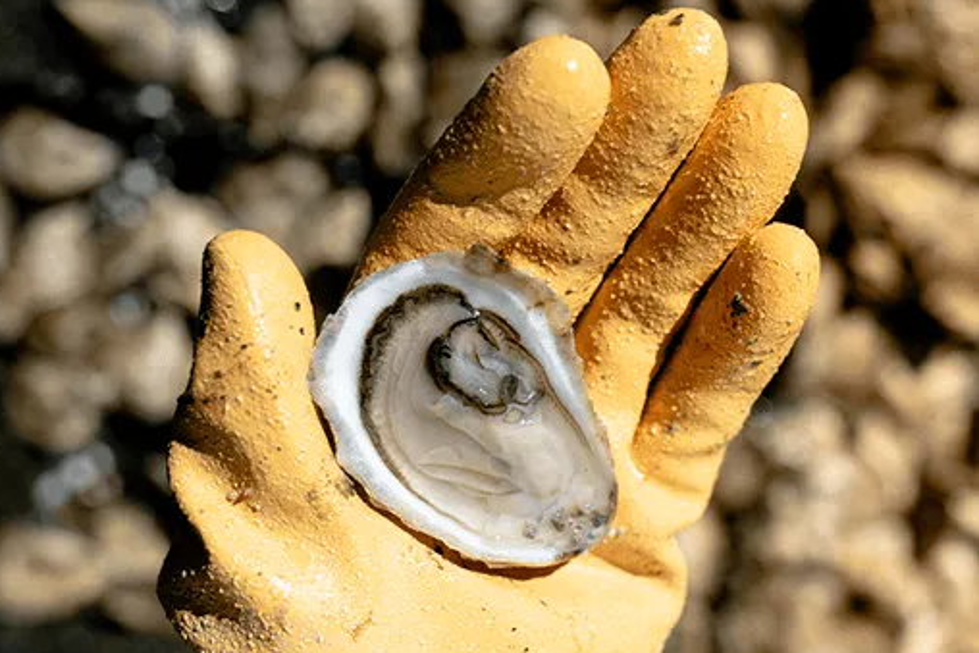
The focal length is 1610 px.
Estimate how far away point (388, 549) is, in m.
0.322
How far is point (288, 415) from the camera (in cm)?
30.9
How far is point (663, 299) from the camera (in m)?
0.334
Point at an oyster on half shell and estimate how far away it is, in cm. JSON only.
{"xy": [467, 409], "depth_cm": 33.0}
